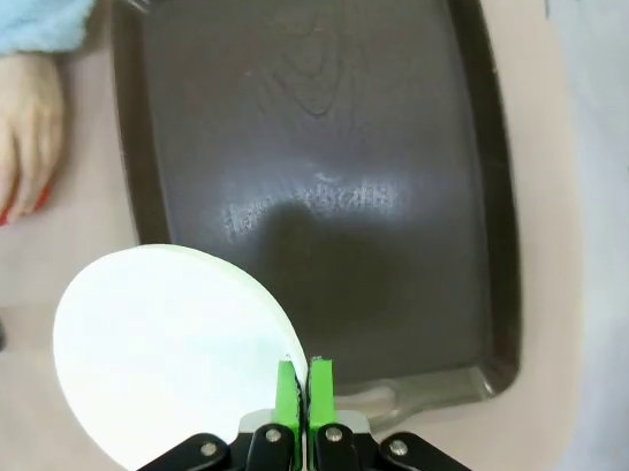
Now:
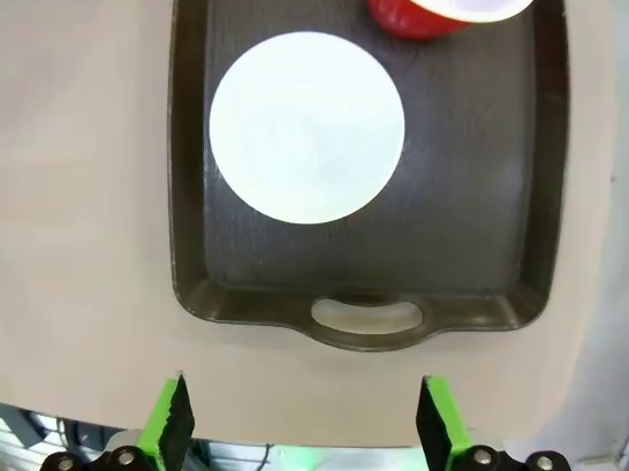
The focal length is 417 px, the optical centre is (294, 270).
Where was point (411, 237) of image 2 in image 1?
[376, 330]
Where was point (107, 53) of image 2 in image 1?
[84, 202]
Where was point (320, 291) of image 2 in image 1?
hidden
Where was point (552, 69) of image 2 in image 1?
[492, 135]
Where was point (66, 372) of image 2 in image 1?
[107, 465]
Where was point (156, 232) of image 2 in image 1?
hidden
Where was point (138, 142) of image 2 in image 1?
hidden
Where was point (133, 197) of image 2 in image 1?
hidden
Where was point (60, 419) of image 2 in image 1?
out of view
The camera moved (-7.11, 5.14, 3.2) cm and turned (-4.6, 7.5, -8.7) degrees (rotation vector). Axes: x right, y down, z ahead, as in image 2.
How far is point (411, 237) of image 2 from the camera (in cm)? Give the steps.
In image 1: (376, 330)
Lens distortion: small
Without the rotation = (376, 330) rotated by (4.6, -7.5, 8.7) degrees = (313, 303)
Parallax in x = 313 − 411 = -98 px
Pixels from centre = 313 − 294 = 19 px
Depth = (focal length × move right − pixels from centre × move ahead) ÷ parallax = (417 × (-7.11) − 19 × 3.2) ÷ (-98) = (-2964.87 − 60.8) ÷ (-98) = -3025.67 ÷ (-98) = 30.9 cm
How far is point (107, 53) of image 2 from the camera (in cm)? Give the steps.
In image 1: (84, 202)
Lens distortion: too large to triangulate
Estimated depth ≈ 27.2 cm
